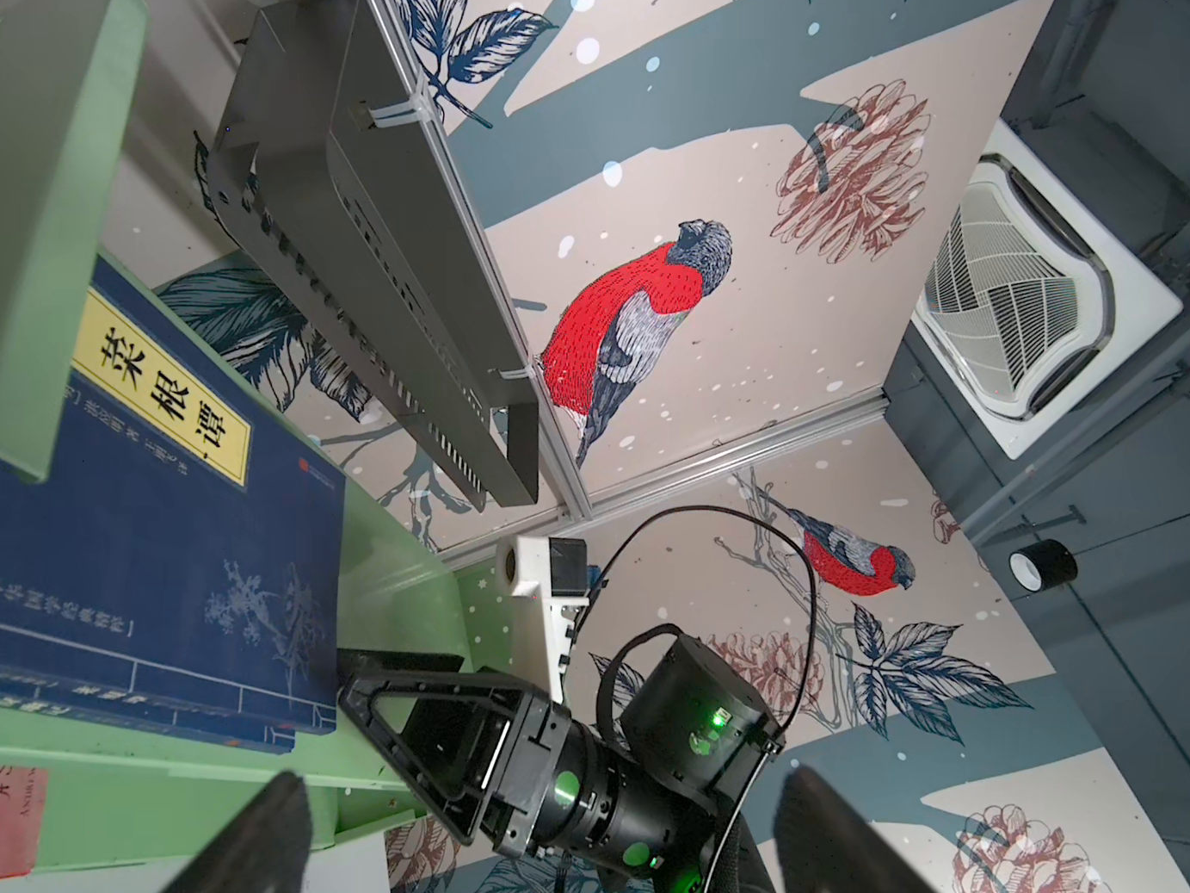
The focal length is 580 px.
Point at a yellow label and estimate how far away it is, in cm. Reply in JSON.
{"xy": [122, 359], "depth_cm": 20.4}
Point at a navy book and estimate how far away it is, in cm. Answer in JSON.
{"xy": [144, 596], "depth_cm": 19.1}
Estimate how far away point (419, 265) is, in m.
0.458
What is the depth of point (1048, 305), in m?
1.970
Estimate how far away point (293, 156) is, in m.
0.251
